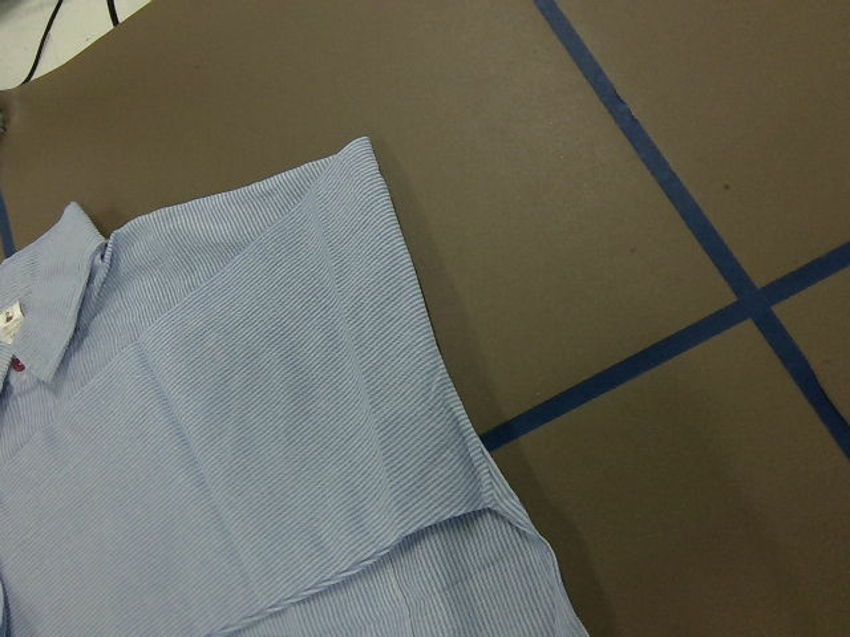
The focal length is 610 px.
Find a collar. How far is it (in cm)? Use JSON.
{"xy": [45, 278], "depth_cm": 42.0}
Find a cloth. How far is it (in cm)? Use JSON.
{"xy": [243, 454], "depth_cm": 34.6}
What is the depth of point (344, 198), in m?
0.36
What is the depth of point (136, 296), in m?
0.40
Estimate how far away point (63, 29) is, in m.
0.64
